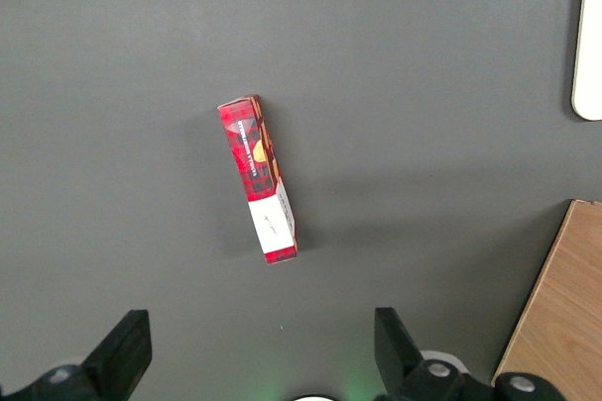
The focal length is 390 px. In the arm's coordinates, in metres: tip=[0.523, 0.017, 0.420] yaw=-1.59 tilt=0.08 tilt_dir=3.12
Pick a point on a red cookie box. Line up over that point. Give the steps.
Red cookie box: at (258, 178)
Going straight down, the gripper lands at: (277, 154)
Error right in the image ≈ -0.023 m
Error up in the image ≈ -0.015 m
Image right, in the arm's axes = (cos(yaw), sin(yaw)) = (cos(-1.59), sin(-1.59)) = (-0.019, -1.000)
Image up, in the arm's axes = (-sin(yaw), cos(yaw)) = (1.000, -0.019)
Move = error right * image right + error up * image up = -0.023 * (-0.019, -1.000) + (-0.015) * (1.000, -0.019) = (-0.015, 0.023) m
New position = tip + move = (0.523, 0.017) + (-0.015, 0.023) = (0.508, 0.040) m
Distance to move = sqrt((-0.015)^2 + 0.023^2) = 0.027 m
Lined up already (within 0.02 m)? 0.027 >= 0.02, so no
